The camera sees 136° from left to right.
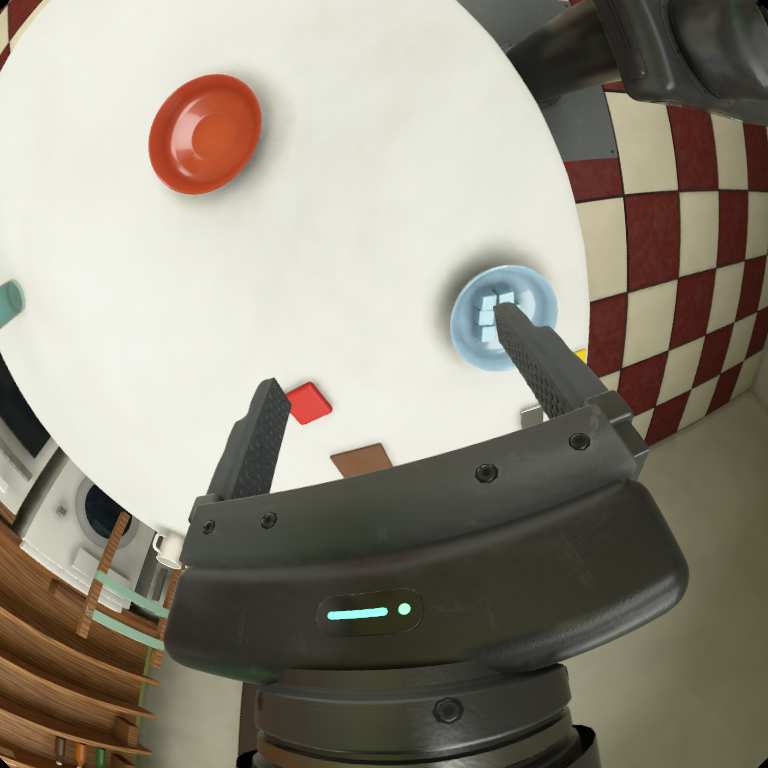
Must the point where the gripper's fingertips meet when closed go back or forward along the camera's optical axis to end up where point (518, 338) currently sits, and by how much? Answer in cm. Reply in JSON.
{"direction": "back", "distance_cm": 3.9}

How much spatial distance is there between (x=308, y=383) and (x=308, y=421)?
7.2 cm

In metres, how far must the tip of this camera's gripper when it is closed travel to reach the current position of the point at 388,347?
0.30

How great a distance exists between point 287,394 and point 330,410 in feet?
0.23

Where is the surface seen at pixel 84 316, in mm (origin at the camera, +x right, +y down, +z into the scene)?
(-512, -115, 375)

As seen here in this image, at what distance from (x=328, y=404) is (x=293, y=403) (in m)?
0.05

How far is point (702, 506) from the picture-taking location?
50.09 inches

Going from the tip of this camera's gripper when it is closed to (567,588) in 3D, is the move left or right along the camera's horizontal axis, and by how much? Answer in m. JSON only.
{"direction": "right", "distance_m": 0.028}

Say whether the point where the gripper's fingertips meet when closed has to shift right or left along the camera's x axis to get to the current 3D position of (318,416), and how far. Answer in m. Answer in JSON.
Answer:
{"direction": "left", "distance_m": 0.103}

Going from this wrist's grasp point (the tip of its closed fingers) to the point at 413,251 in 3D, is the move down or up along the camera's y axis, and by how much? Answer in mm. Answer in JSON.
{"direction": "up", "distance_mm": 149}

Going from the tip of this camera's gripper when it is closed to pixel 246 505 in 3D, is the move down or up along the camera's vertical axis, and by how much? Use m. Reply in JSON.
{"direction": "down", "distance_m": 0.044}

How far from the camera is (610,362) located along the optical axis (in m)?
1.34

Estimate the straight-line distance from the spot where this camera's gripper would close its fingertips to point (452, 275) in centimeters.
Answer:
28.2

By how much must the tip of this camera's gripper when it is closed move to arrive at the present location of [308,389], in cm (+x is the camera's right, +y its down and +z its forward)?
(-11.2, 2.1, 31.4)

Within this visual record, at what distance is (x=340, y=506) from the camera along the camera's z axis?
6.6cm

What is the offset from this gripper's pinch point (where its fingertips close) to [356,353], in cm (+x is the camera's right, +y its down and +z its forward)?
(-3.9, -3.0, 29.8)

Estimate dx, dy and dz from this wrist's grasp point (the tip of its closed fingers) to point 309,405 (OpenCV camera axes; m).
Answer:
(-0.114, 0.045, 0.331)

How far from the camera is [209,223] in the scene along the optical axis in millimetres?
329

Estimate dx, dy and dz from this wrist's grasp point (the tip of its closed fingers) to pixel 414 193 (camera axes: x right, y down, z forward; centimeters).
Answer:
(3.5, -20.8, 17.5)

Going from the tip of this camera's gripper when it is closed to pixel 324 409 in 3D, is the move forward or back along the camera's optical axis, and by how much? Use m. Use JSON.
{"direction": "forward", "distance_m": 0.337}
